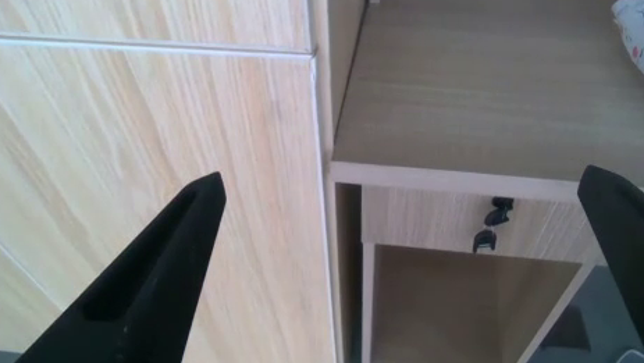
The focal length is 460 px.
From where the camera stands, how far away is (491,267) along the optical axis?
99.3 centimetres

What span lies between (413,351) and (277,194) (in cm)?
56.6

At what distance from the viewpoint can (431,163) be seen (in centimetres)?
43.4

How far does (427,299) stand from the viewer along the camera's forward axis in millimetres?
956

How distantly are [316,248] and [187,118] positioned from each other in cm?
22.2

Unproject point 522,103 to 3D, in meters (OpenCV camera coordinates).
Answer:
(0.224, -0.086, 0.491)

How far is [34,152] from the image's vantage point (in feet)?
1.67

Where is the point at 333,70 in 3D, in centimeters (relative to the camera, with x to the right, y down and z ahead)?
(1.1, -9.8, 40.9)

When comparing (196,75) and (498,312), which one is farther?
(498,312)

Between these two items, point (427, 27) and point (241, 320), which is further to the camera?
point (241, 320)

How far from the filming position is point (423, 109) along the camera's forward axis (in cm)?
49.2

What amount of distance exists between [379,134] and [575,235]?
25.1cm

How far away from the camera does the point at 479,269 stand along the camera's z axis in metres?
0.99

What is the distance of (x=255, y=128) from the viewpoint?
1.406 feet

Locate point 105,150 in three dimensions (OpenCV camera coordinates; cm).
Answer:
(-22.2, -3.0, 48.4)

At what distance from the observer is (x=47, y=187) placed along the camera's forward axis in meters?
0.55

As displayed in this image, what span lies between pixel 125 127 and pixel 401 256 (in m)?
0.72

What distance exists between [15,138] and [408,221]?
1.398ft

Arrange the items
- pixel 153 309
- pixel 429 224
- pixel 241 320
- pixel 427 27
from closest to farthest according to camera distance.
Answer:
pixel 153 309 → pixel 429 224 → pixel 427 27 → pixel 241 320

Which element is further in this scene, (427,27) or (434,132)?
(427,27)

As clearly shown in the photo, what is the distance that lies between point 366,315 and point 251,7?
1.707 feet

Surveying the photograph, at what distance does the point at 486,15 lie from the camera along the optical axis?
62.0 cm

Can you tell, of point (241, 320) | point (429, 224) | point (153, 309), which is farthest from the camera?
point (241, 320)
